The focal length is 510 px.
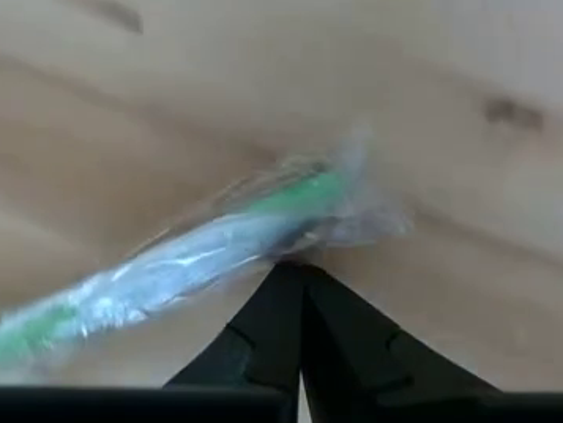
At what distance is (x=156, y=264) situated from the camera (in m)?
0.111

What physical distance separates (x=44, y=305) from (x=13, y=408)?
0.093m

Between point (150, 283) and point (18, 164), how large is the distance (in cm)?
3.8

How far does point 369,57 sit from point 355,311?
0.045m

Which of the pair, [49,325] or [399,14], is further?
[49,325]

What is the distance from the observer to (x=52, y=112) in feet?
0.334

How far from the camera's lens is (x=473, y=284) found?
0.108 metres

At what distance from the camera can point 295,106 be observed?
0.097 meters

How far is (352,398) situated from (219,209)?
0.050m

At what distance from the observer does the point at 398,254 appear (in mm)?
106

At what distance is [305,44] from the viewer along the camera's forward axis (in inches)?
3.67

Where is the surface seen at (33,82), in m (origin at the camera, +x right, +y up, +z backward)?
(-0.050, 0.026, -0.100)

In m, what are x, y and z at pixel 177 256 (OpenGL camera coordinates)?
(-0.023, -0.010, -0.110)

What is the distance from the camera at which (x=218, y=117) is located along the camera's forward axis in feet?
0.326

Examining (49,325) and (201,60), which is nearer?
(201,60)

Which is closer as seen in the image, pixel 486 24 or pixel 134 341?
pixel 486 24

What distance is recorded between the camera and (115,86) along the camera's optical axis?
99mm

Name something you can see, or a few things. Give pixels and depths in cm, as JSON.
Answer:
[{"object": "green toothbrush", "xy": [141, 277], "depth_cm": 11.3}]
